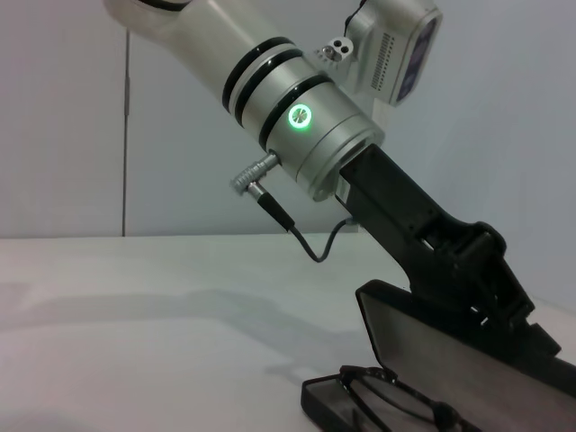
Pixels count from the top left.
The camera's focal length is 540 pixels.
**Question:** Guess how far the surface at (408, 340) is from the lens.
Options: 1558 mm | 716 mm | 329 mm | 3391 mm
**Answer:** 329 mm

**Question:** Which is further into the scene, the surface at (286, 341) or the surface at (298, 308)?
Options: the surface at (298, 308) | the surface at (286, 341)
**Answer:** the surface at (298, 308)

**Question:** Taking 100 mm as the threshold, is the surface at (436, 395) beyond it from the camera?
Options: No | Yes
**Answer:** Yes

**Question:** how far away is the surface at (297, 402) from the camera in this shot
Options: 172 mm | 348 mm
**Answer:** 348 mm

**Question:** In this picture, how far from the camera is the surface at (194, 211)?
Options: 1521 mm | 744 mm
**Answer:** 744 mm

**Question:** Estimate the distance from the camera to the surface at (276, 414).
Options: 154 mm | 715 mm | 332 mm | 72 mm
**Answer:** 332 mm

**Question:** Length of the straight line joining the surface at (194, 211) and the surface at (286, 341)?
Options: 758 mm | 162 mm | 75 mm | 350 mm
**Answer:** 350 mm

